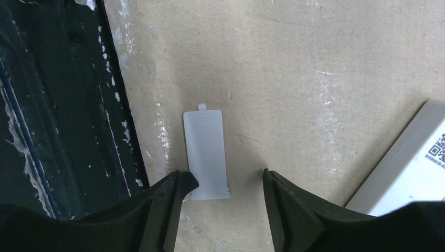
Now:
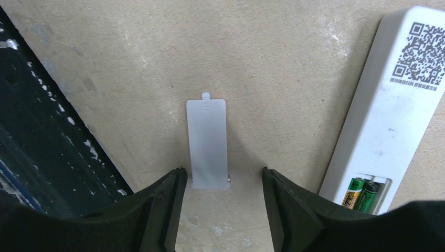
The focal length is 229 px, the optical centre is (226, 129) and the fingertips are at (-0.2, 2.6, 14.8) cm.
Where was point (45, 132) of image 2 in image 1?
[85, 99]
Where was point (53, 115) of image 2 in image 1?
[101, 85]
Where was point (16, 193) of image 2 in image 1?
[25, 152]
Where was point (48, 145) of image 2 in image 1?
[81, 112]
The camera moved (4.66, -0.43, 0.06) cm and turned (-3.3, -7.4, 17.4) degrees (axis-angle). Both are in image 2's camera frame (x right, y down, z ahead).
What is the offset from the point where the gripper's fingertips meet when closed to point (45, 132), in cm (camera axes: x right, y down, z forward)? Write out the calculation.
In image 1: (85, 99)
Lens distortion: small
Without the rotation = (85, 99) rotated by (3.3, 7.4, -17.4) degrees = (118, 125)
Parallax in x = 118 - 45 = 73 px
Pixels from centre = 118 - 226 = -108 px
Depth = (focal length * move right - pixels from centre * move ahead) / parallax = (229 * 4.66 - (-108) * 0.06) / 73 = (1067.14 - (-6.48)) / 73 = 1073.62 / 73 = 14.7 cm
Right of the camera ~ -11.8 cm
Down from the camera ~ 0.2 cm
From the fingertips = (right, down, depth) - fingertips = (-11.8, 0.2, 14.7) - (-0.2, 2.6, 14.8) = (-11.6, -2.4, -0.1) cm
Between the fingers? no
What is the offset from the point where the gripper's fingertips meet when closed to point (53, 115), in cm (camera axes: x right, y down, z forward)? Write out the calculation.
In image 1: (101, 85)
Lens distortion: small
Without the rotation = (101, 85) rotated by (3.3, 7.4, -17.4) degrees = (127, 108)
Parallax in x = 127 - 53 = 74 px
Pixels from centre = 127 - 226 = -99 px
Depth = (focal length * move right - pixels from centre * move ahead) / parallax = (229 * 4.66 - (-99) * 0.06) / 74 = (1067.14 - (-5.94)) / 74 = 1073.08 / 74 = 14.5 cm
Right of the camera ~ -11.1 cm
Down from the camera ~ -0.9 cm
From the fingertips = (right, down, depth) - fingertips = (-11.1, -0.9, 14.5) - (-0.2, 2.6, 14.8) = (-10.9, -3.5, -0.3) cm
Between the fingers? no
